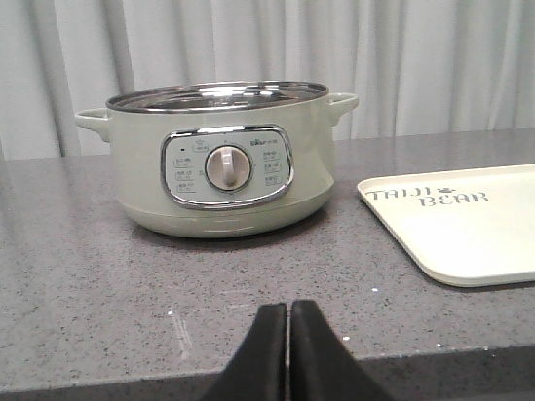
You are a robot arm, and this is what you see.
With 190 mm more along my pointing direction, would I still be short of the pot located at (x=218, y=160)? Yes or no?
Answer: Yes
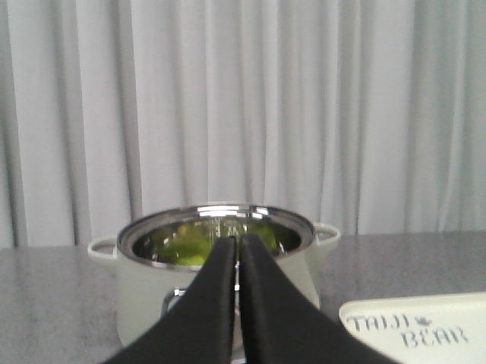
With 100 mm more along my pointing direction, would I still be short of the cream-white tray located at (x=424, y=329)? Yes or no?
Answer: Yes
